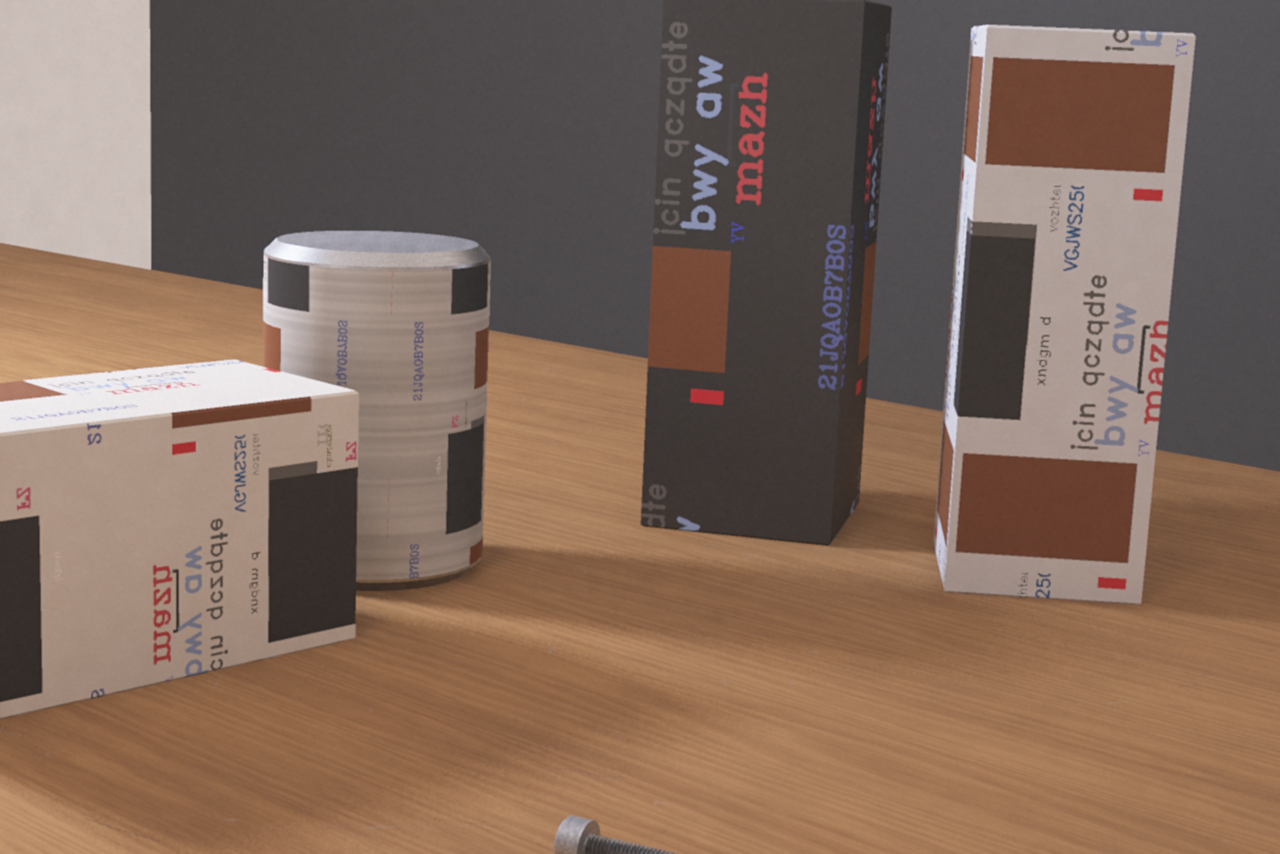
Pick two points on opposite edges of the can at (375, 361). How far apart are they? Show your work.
Real size ~ 11.9 cm
Opposite edges: (373, 590), (377, 231)
Size in the image = sqrt((377 - 373)**2 + (590 - 231)**2) = 359 px
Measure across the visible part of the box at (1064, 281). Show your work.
Real size ~ 18.8 cm
Opposite edges: (1041, 598), (1083, 29)
Size in the image = sqrt((1083 - 1041)**2 + (598 - 29)**2) = 571 px
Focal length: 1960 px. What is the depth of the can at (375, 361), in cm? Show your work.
Depth = focal length * real size / size in the image = 1960 * 11.9 / 359 = 65.0 cm
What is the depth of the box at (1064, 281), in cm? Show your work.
Depth = focal length * real size / size in the image = 1960 * 18.8 / 571 = 64.5 cm
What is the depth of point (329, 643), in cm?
57.8
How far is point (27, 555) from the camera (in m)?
0.503
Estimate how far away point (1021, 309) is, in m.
0.643
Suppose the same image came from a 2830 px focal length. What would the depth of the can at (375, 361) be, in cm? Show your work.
Depth = focal length * real size / size in the image = 2830 * 11.9 / 359 = 93.8 cm
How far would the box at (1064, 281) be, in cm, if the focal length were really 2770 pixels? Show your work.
Depth = focal length * real size / size in the image = 2770 * 18.8 / 571 = 91.2 cm
